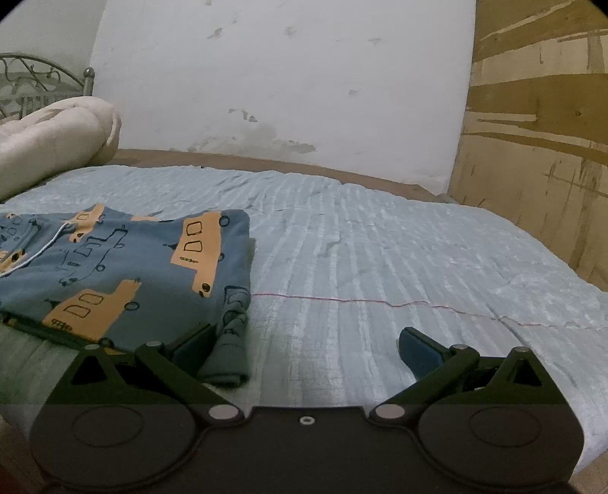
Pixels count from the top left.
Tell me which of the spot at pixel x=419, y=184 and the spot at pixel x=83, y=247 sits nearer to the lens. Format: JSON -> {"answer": "spot at pixel x=83, y=247"}
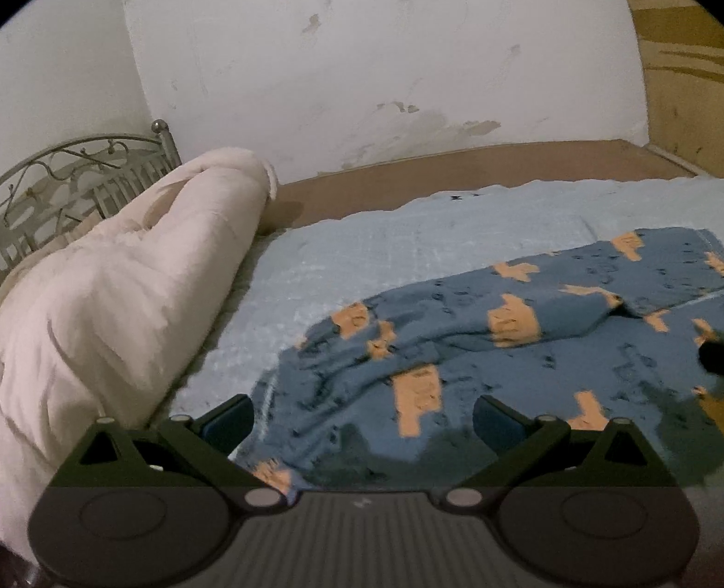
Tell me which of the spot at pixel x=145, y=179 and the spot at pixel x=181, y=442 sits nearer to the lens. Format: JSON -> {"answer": "spot at pixel x=181, y=442"}
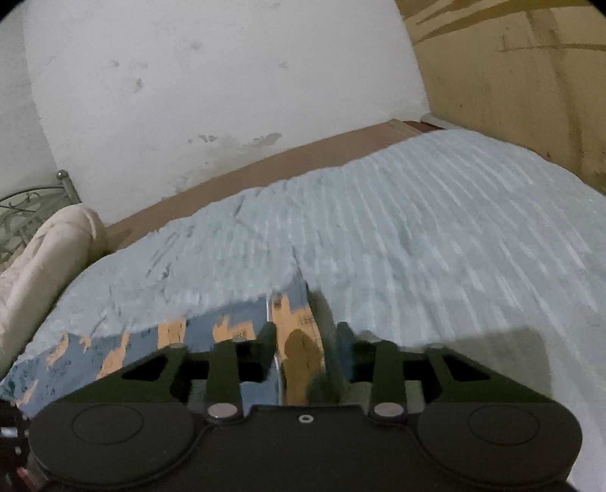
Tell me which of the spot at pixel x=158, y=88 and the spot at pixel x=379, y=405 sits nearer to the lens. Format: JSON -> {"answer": "spot at pixel x=379, y=405"}
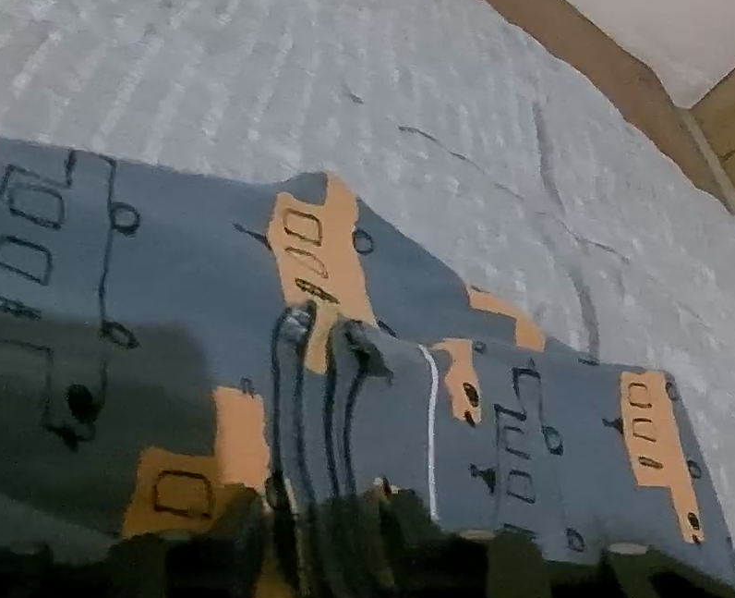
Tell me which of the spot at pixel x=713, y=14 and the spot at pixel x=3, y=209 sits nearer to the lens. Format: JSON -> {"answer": "spot at pixel x=3, y=209"}
